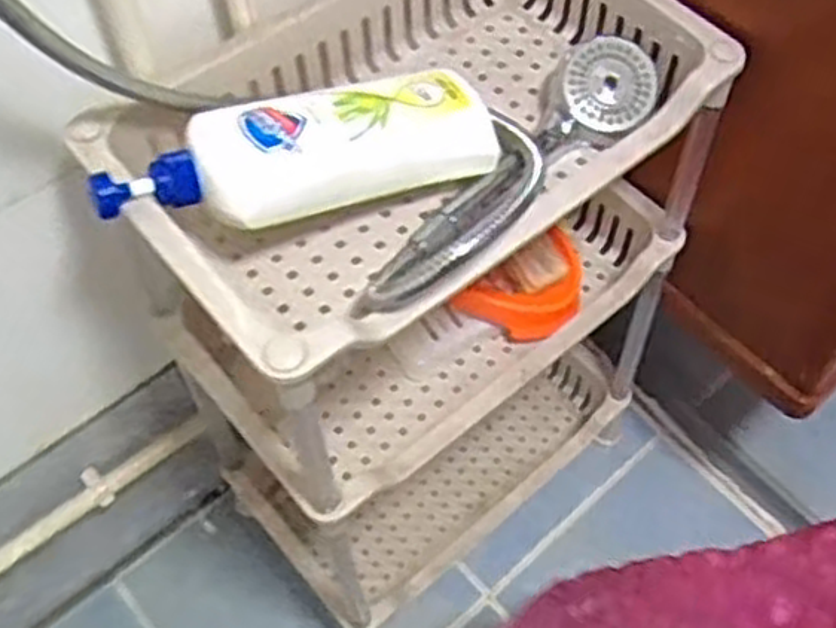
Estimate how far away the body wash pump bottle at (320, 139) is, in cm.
66.8
